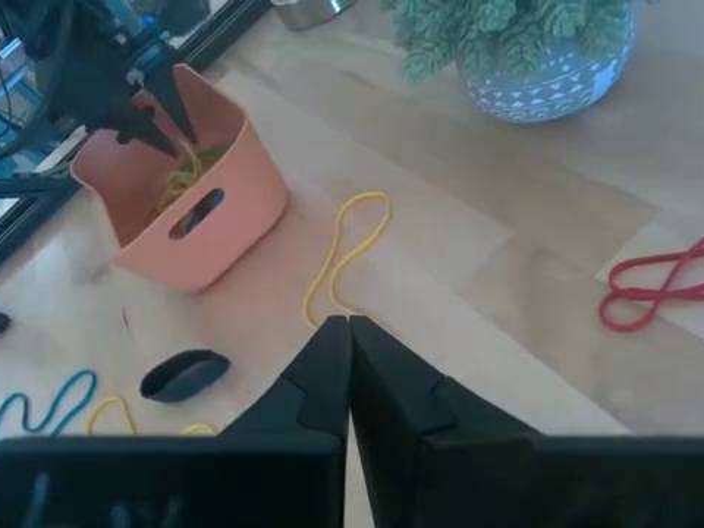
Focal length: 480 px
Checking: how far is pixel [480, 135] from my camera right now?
Pixel [480, 135] sits about 320 mm away.
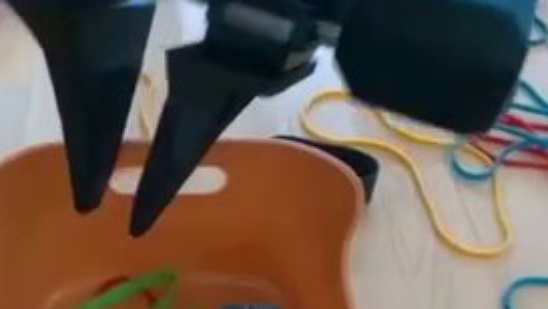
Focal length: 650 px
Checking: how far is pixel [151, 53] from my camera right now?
Pixel [151, 53] sits about 414 mm away.
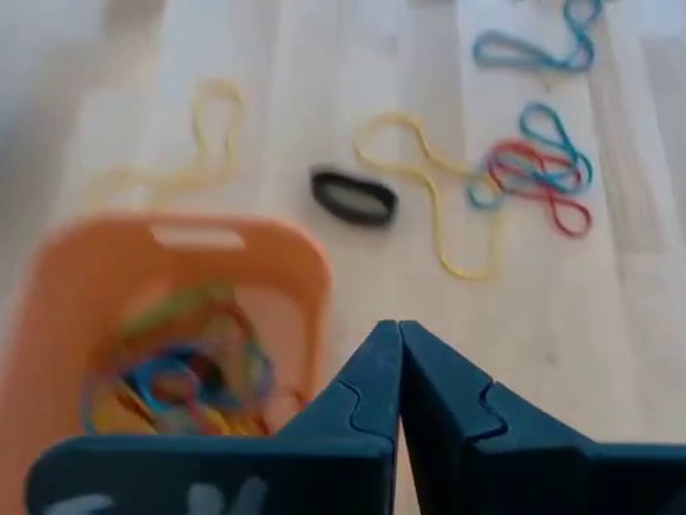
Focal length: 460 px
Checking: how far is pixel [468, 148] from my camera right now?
Pixel [468, 148] sits about 325 mm away.
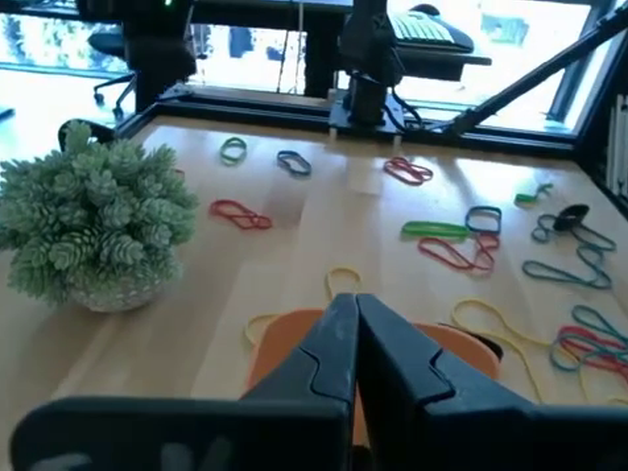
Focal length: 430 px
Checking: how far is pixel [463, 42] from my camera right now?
Pixel [463, 42] sits about 1033 mm away.
